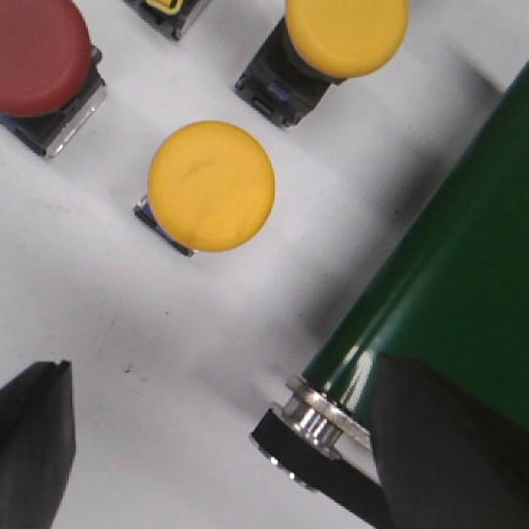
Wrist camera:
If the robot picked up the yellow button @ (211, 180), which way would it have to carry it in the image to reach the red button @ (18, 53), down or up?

Up.

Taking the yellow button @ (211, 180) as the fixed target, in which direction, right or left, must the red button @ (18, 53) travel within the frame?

Right.

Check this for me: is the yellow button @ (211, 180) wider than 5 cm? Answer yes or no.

No.

